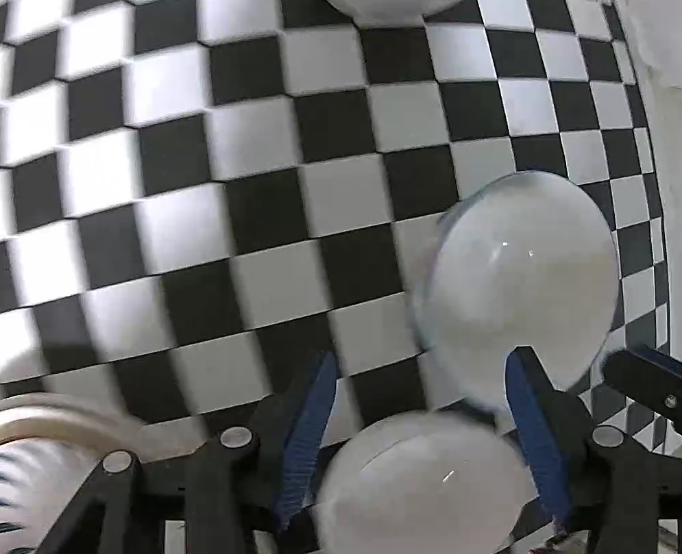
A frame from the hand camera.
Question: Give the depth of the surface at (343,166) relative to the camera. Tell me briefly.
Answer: Maybe 218 millimetres.

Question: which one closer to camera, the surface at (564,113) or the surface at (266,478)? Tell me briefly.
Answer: Looks like the surface at (266,478).

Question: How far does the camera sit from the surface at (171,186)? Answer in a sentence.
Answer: I'd estimate 202 millimetres.

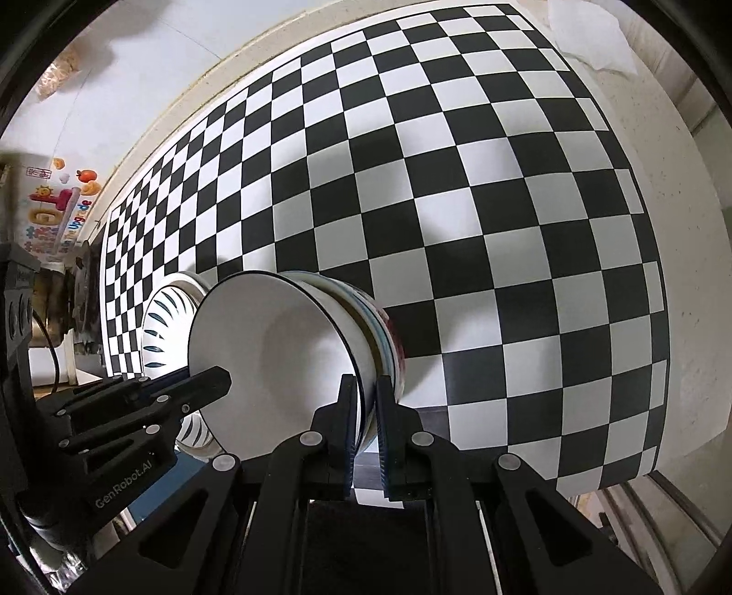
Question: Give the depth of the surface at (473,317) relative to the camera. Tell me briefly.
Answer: Maybe 185 millimetres.

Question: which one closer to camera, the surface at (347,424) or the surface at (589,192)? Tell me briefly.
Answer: Looks like the surface at (347,424).

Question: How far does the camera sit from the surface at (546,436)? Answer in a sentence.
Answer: I'd estimate 162 millimetres.

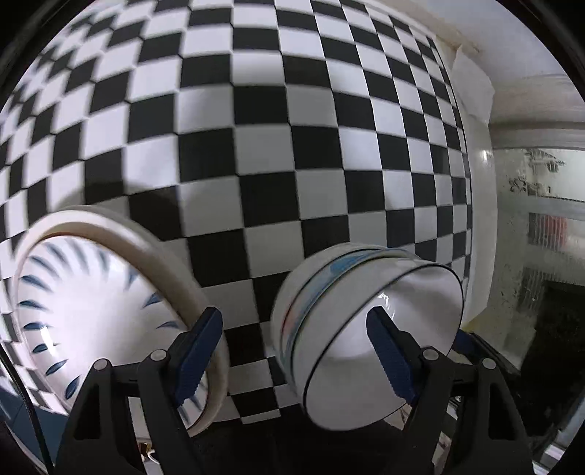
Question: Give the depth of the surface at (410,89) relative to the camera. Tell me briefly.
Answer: Maybe 194 millimetres.

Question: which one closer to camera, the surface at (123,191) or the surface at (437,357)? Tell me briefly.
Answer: Looks like the surface at (437,357).

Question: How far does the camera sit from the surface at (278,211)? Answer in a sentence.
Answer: I'd estimate 169 millimetres.

